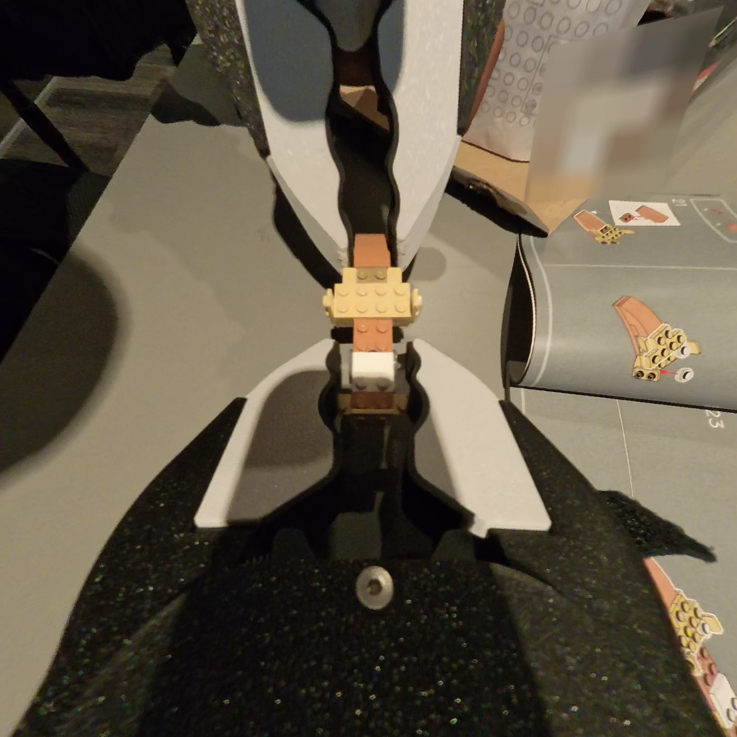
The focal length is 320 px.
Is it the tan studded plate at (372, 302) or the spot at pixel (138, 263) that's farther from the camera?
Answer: the spot at pixel (138, 263)
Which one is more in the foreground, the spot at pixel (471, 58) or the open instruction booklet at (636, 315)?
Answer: the spot at pixel (471, 58)
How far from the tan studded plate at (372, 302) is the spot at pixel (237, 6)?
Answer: 95 mm
